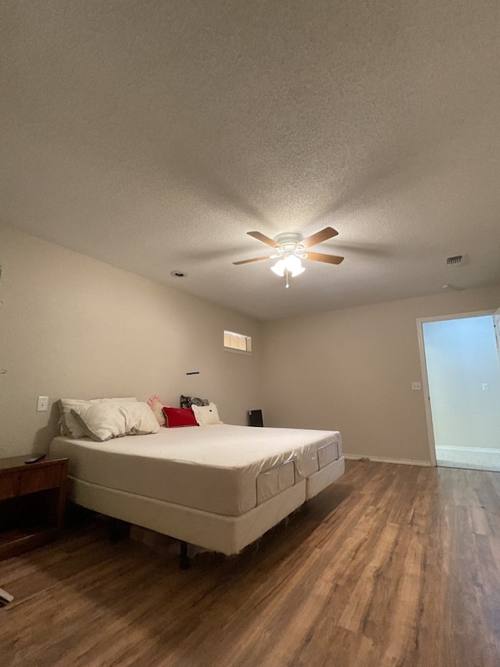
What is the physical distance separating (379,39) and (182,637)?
2600 millimetres

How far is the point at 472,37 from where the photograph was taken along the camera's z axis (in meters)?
1.17

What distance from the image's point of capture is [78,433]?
2545mm

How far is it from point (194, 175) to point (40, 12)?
91 centimetres

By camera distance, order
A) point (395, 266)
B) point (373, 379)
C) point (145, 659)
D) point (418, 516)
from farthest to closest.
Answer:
1. point (373, 379)
2. point (395, 266)
3. point (418, 516)
4. point (145, 659)

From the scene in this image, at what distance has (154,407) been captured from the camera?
3416 millimetres

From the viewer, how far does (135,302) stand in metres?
3.53

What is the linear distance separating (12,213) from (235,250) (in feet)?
6.03

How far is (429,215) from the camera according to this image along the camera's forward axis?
2.33 meters

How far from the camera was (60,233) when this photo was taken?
268 cm

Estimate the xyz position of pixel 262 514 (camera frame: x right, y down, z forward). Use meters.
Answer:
(0.07, 1.05, 1.65)

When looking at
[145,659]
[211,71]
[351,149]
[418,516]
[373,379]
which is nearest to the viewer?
[145,659]

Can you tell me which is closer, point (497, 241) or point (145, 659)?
point (145, 659)

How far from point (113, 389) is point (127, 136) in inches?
94.4

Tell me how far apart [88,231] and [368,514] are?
136 inches

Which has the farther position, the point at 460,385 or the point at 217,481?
the point at 460,385

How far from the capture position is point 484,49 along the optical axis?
1210 mm

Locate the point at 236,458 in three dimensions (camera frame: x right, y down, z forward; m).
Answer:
(-0.08, 0.75, 1.71)

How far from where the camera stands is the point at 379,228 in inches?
99.2

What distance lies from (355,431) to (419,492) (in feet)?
5.42

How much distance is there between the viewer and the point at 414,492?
2.84 m

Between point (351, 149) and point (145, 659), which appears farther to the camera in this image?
point (351, 149)

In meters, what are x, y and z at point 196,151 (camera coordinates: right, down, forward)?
(-0.31, -1.07, 1.75)
